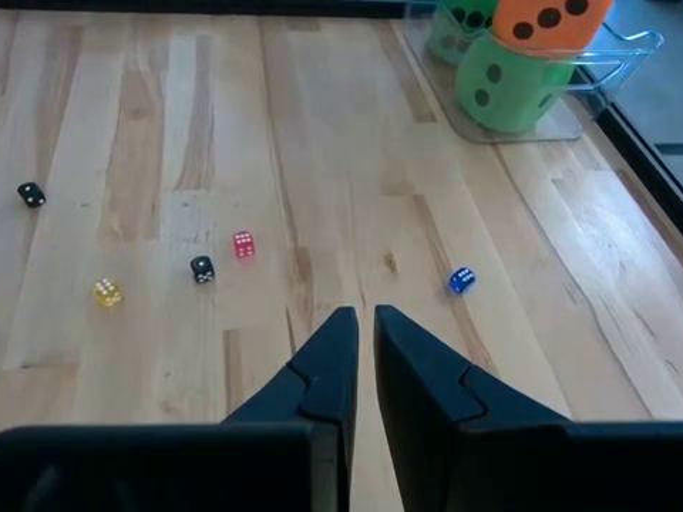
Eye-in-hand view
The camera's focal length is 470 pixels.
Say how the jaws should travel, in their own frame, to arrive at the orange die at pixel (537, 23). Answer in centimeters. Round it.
15 cm right, 10 cm up, 31 cm forward
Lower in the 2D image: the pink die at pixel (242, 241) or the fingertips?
the fingertips
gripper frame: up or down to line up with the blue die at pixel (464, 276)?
down
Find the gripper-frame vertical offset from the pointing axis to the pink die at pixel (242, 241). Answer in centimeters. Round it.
6 cm down
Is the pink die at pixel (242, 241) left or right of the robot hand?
left
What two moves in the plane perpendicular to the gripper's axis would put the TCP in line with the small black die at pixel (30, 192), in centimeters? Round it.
23 cm left, 2 cm down
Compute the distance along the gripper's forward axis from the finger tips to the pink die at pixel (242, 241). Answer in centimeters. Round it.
around 23 cm
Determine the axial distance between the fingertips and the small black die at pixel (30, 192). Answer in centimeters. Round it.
around 24 cm
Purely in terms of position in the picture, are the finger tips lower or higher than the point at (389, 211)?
lower
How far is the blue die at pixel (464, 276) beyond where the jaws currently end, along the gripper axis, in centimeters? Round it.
around 22 cm
